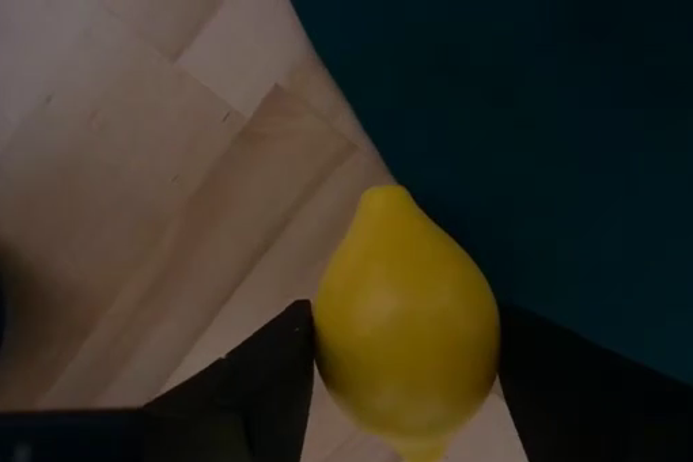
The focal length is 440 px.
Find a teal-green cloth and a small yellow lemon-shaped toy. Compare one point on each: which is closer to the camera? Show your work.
Teal-green cloth: pixel (580, 121), depth ≈ 11.1 cm
Small yellow lemon-shaped toy: pixel (405, 306), depth ≈ 8.8 cm
Depths: 8.8 < 11.1
Closer: small yellow lemon-shaped toy
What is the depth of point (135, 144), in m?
0.115
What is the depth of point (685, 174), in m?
0.114
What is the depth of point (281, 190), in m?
0.118
